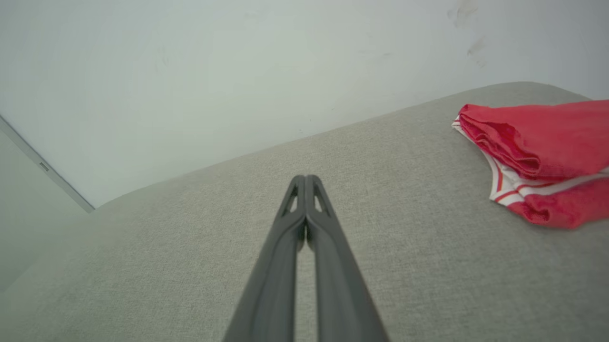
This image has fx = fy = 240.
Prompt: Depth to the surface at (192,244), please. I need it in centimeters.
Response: 30.7

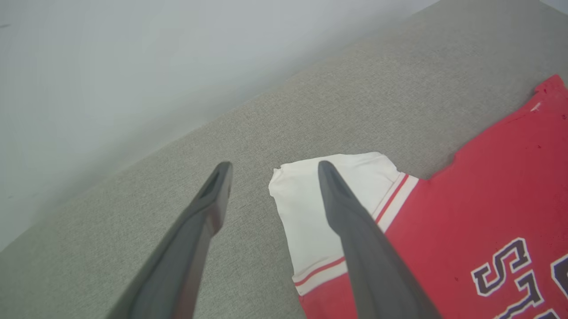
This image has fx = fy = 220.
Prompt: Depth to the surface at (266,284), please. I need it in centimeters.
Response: 21.3

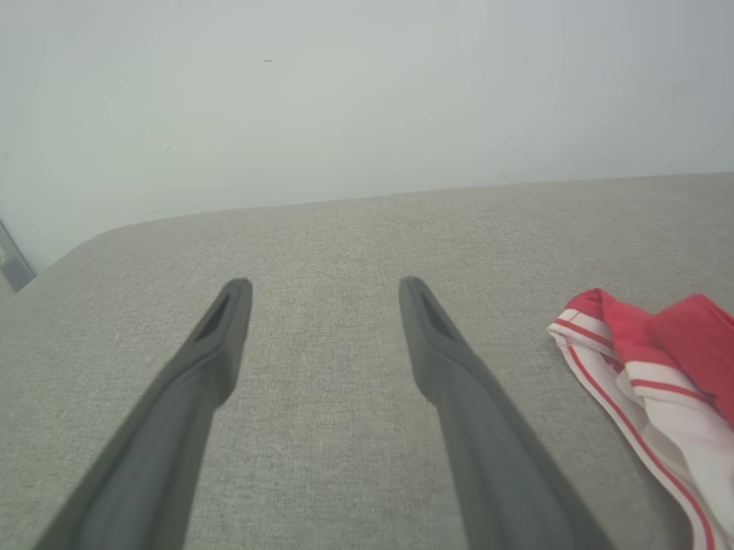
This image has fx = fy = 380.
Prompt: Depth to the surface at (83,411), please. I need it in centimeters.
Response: 22.7

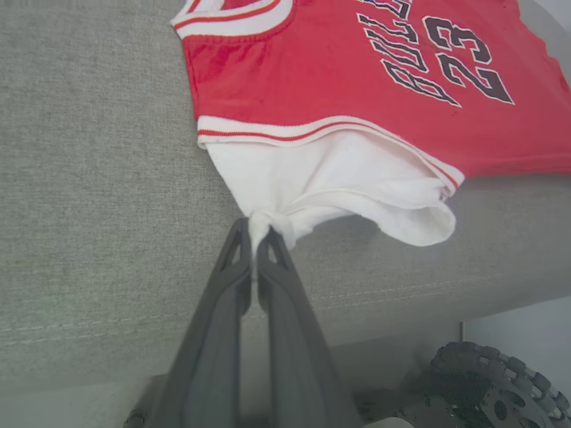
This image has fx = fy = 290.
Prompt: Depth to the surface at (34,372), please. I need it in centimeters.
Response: 13.0

